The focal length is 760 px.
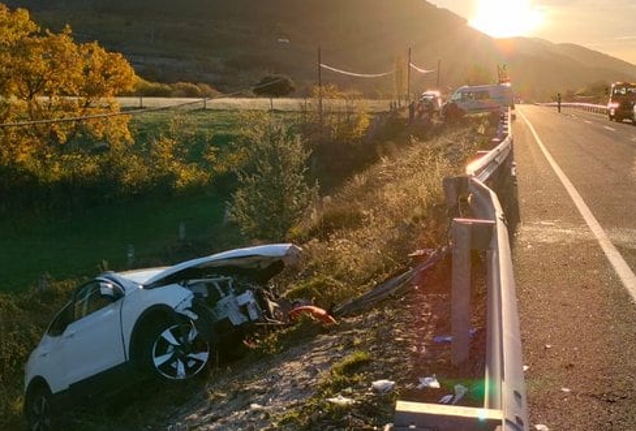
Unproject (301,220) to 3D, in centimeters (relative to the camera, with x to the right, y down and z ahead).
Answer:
(-47, 15, 2200)

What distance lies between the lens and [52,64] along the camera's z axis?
130 ft

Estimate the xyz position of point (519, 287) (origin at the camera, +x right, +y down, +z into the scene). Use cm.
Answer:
(192, 68, 717)

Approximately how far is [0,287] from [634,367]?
2824cm

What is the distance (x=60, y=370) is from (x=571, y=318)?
20.1ft

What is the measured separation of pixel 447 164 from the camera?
14.3 m

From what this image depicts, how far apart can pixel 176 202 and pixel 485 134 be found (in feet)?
72.6

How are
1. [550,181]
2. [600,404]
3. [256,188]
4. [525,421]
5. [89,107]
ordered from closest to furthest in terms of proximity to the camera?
[525,421] < [600,404] < [550,181] < [256,188] < [89,107]

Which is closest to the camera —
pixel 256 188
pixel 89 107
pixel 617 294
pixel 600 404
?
pixel 600 404

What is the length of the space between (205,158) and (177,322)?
39.6 meters

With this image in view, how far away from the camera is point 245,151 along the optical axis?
40311 millimetres

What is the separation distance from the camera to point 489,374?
320 cm

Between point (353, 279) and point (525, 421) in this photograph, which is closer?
point (525, 421)

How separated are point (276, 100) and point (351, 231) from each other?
57.0 meters

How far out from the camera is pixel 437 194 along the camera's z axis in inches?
439

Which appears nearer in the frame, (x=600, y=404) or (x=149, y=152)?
(x=600, y=404)

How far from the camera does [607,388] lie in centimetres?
460

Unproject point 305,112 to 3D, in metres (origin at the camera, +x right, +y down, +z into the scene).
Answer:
(-0.74, -6.18, 45.64)

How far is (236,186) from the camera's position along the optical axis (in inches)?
1658

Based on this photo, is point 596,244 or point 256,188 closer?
point 596,244

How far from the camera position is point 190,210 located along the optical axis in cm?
3988

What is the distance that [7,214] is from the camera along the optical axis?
3892 cm

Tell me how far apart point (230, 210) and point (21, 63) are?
15680 mm
